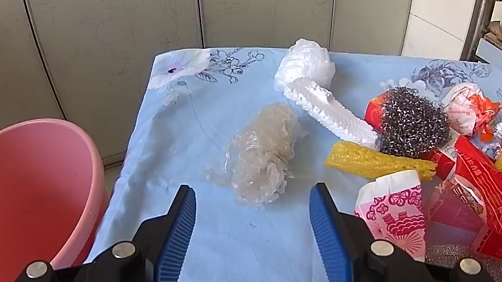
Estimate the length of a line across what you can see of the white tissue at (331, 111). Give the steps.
Real span ≈ 9.9 cm
Opposite edges: (291, 81), (377, 147)
Span in the image = √((377 − 291)² + (147 − 81)²) = 108 px
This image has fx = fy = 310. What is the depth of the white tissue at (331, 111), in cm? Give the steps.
Depth = focal length × real span ÷ span in the image = 310 × 9.9 ÷ 108 = 28.4 cm
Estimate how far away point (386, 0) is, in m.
0.915
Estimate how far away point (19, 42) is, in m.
0.529
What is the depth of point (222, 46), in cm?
77.3
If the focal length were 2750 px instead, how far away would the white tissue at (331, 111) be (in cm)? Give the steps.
Depth = focal length × real span ÷ span in the image = 2750 × 9.9 ÷ 108 = 252.1 cm
